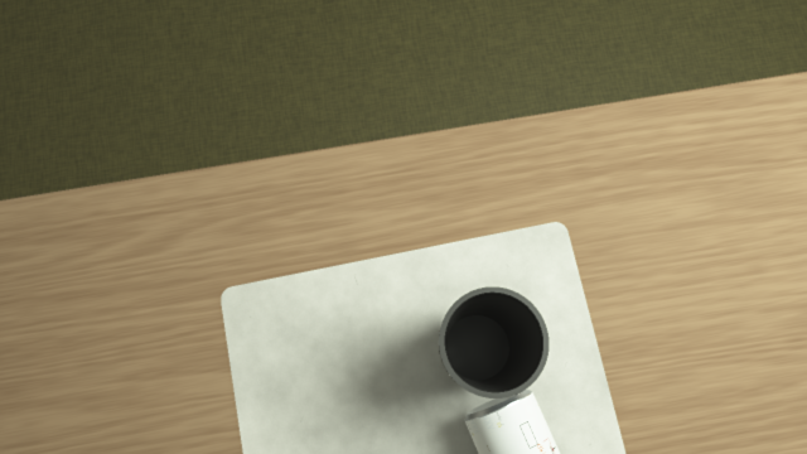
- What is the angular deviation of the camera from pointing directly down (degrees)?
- 12 degrees
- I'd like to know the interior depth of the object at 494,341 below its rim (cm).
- 12 centimeters
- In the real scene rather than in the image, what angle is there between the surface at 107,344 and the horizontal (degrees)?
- 0 degrees
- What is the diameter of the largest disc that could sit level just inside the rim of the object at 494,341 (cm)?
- 8 centimeters
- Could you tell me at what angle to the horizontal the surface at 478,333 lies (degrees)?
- 0 degrees
